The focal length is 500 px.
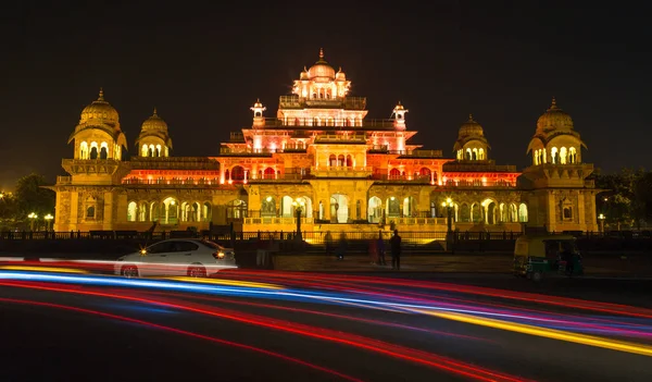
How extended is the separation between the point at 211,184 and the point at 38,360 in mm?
52679

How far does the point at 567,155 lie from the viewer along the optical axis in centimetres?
5975

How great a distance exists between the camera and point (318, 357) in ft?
24.1

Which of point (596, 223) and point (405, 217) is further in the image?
point (596, 223)

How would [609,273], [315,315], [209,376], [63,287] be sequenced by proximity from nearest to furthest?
[209,376], [315,315], [63,287], [609,273]

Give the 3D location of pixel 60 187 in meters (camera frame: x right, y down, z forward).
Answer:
(-29.63, -0.36, 55.28)

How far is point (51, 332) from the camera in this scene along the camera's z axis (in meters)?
8.96

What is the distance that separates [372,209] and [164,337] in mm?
48632

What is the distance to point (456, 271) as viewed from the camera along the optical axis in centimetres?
2062

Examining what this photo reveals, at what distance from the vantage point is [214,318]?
1021 cm

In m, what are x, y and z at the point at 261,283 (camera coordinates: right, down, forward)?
(-2.04, 2.91, 15.62)

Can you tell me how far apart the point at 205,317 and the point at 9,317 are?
4070 mm

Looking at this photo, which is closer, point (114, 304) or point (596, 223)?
point (114, 304)

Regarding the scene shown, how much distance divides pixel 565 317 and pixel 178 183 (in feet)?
176

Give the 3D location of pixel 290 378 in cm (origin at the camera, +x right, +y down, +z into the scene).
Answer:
(-45, 240, 636)

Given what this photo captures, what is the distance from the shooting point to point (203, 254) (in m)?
16.6

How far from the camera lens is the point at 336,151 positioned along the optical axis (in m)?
51.7

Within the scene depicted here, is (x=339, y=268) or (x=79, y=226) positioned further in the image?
(x=79, y=226)

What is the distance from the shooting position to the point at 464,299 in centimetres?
1309

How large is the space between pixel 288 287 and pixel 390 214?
42.2 metres

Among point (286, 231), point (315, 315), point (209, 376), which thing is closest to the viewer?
point (209, 376)

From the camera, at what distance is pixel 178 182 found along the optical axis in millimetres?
59500

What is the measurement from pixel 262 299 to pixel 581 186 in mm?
55936
